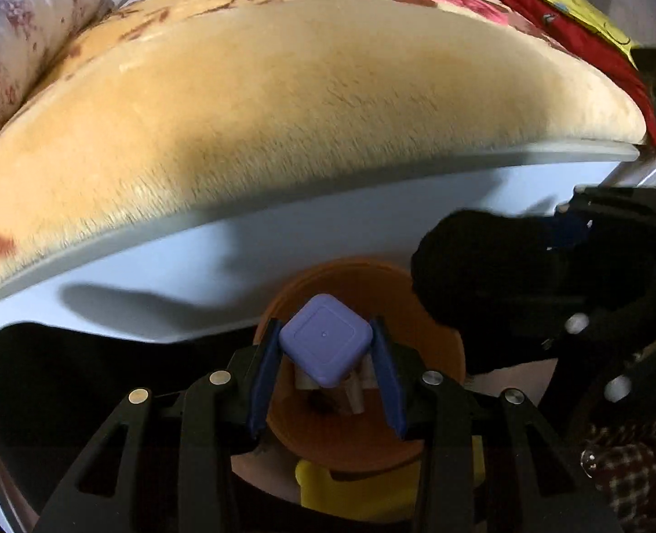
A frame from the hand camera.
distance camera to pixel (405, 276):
323 millimeters
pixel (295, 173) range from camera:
125 millimeters
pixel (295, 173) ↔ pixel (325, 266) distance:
191 millimeters
